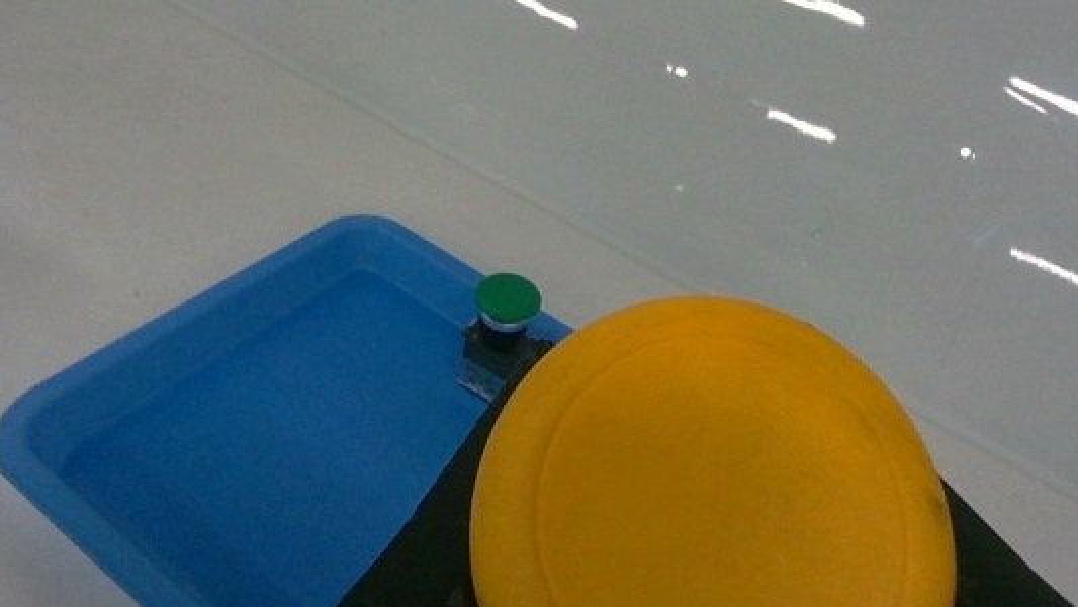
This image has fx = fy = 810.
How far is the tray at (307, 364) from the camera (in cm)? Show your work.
True size: about 25.7 cm
Edges: (108, 574), (425, 241)
Apparent size = sqrt((425 - 108)^2 + (574 - 241)^2) = 460 px
Depth = focal length * true size / apparent size = 810 * 25.7 / 460 = 45.3 cm
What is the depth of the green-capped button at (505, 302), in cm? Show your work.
True size: about 3.6 cm
Edges: (476, 302), (541, 302)
Apparent size = 541 - 476 = 65 px
Depth = focal length * true size / apparent size = 810 * 3.6 / 65 = 44.9 cm
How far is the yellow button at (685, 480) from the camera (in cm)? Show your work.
True size: about 3.9 cm
Edges: (478, 480), (937, 480)
Apparent size = 937 - 478 = 459 px
Depth = focal length * true size / apparent size = 810 * 3.9 / 459 = 6.9 cm
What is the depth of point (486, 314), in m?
0.45
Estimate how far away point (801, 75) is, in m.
0.59
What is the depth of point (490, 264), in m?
0.60
